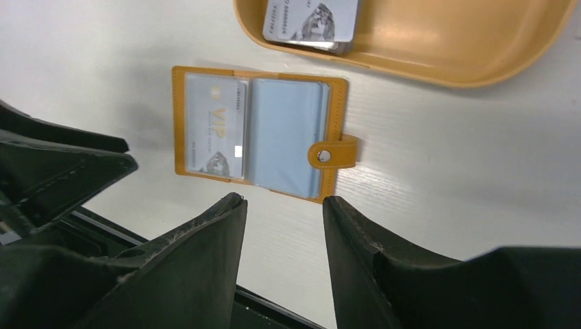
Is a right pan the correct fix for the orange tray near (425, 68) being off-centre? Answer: Yes
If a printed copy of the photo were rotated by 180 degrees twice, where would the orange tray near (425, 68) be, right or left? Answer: Right
